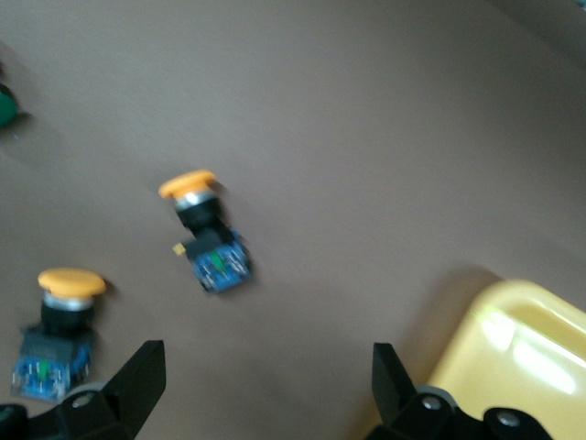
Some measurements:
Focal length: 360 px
Question: In image terms, is the yellow-capped button located at <66, 283> left of the end effector? Yes or no?
Answer: yes

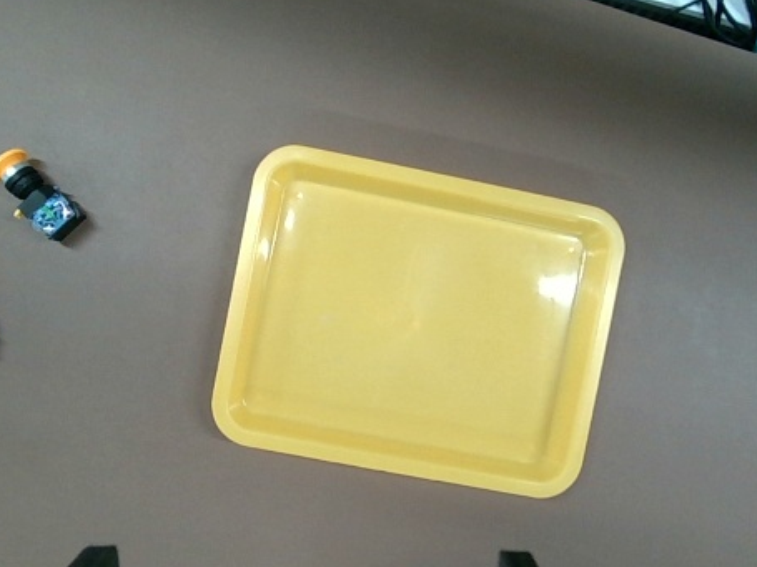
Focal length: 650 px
Question: In image terms, is the yellow tray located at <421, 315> left of the end effector? Yes or no?
Answer: no

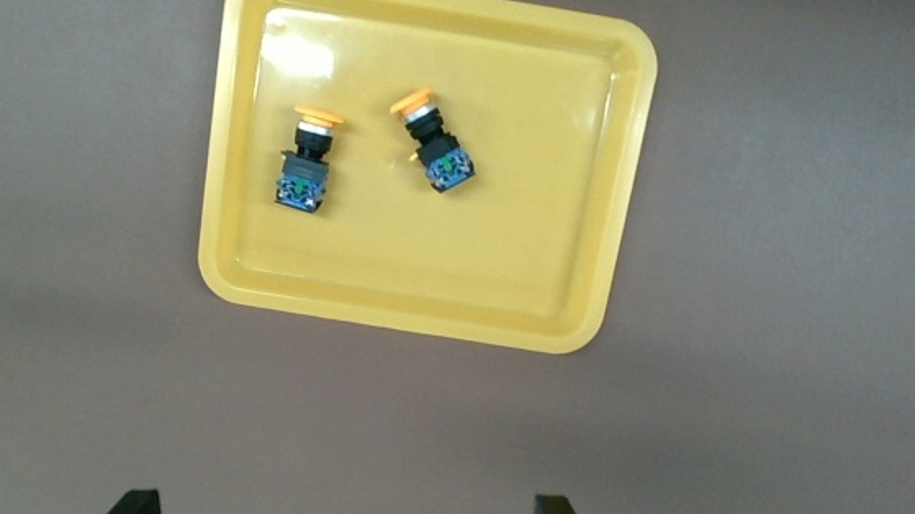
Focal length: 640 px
Question: In image terms, is the yellow tray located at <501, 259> left of the end effector? Yes or no?
Answer: no

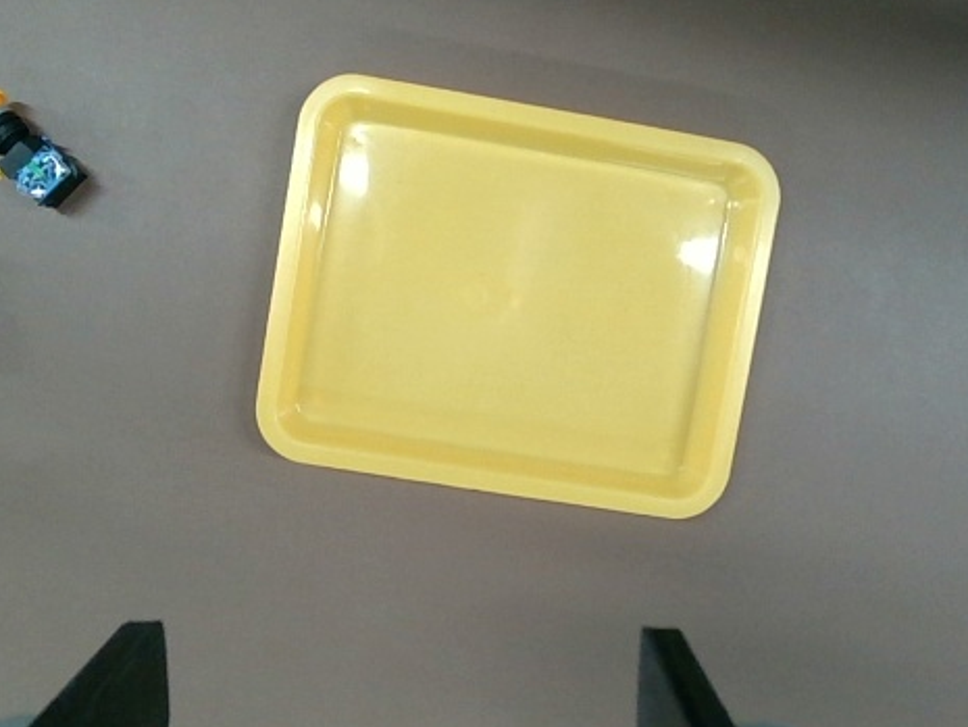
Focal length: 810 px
Question: In image terms, is the yellow tray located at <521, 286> left of the end effector? Yes or no?
Answer: no

